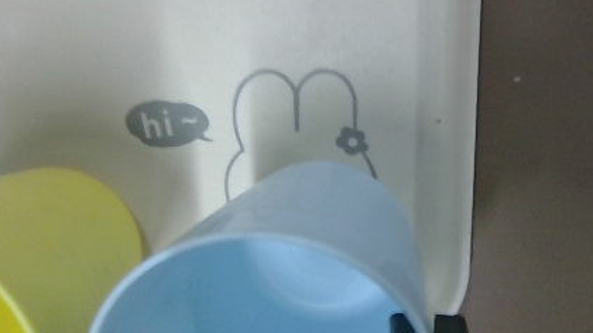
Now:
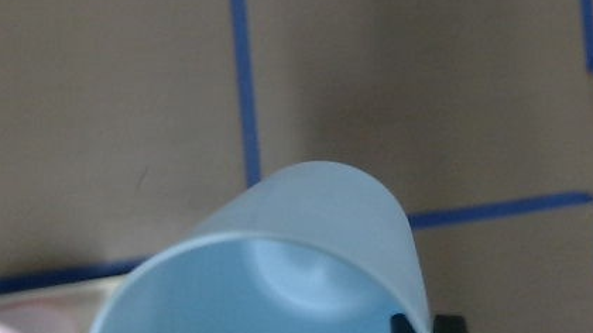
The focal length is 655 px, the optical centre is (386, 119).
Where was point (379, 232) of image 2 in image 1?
moved
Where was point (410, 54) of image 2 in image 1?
out of view
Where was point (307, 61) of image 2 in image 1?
out of view
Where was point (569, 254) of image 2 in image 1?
out of view
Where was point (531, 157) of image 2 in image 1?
out of view
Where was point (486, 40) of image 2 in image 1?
out of view
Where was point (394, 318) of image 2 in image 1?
on the gripper
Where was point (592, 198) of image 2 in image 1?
out of view
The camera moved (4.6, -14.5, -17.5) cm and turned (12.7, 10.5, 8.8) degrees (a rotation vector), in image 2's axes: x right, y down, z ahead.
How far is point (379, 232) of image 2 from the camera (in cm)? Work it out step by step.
In image 1: it moved, so can't triangulate
Depth by eye ~ 16.6 cm
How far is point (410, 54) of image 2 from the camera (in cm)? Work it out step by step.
In image 1: out of view, so can't triangulate
Depth by eye ~ 44.3 cm
